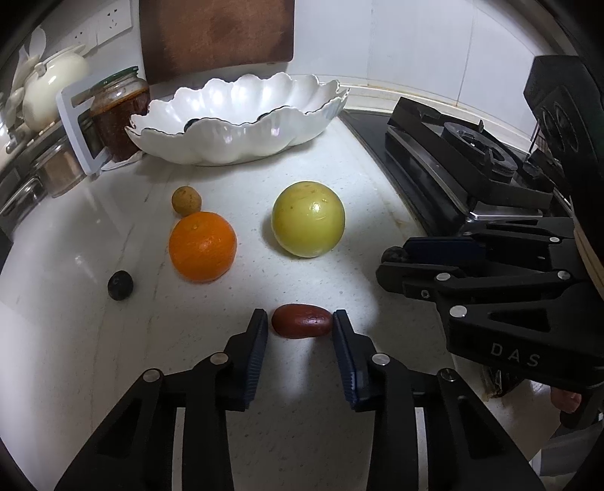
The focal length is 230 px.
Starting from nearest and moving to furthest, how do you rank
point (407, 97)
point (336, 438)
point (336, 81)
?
point (336, 438) → point (336, 81) → point (407, 97)

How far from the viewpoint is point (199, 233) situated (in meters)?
0.126

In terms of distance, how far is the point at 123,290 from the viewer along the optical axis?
12.8 centimetres

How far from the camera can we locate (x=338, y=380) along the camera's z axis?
0.356ft

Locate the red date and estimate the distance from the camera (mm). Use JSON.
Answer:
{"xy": [302, 320], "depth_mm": 115}

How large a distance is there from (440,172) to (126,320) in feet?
1.033

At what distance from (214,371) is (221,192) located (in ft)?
0.562

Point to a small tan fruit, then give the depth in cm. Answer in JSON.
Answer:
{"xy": [186, 201], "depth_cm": 16.9}

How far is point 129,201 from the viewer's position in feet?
0.669

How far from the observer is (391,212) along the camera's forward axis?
0.188 metres

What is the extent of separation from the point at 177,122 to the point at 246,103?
4.86 inches

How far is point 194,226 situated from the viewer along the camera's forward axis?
0.418 ft

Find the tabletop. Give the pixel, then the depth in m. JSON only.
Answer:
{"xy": [133, 340], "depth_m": 0.116}

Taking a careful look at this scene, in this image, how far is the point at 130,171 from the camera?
0.247m

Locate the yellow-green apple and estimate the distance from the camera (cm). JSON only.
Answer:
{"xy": [308, 219], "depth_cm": 13.0}

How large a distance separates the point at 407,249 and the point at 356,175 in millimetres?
109

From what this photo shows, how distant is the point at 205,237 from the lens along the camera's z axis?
0.414 feet

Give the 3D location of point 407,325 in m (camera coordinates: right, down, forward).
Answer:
(0.066, 0.042, 0.126)

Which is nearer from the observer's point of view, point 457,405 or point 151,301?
point 457,405

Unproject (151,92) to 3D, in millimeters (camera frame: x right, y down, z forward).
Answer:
(-287, -320, 298)

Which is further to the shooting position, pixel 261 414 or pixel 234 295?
pixel 234 295
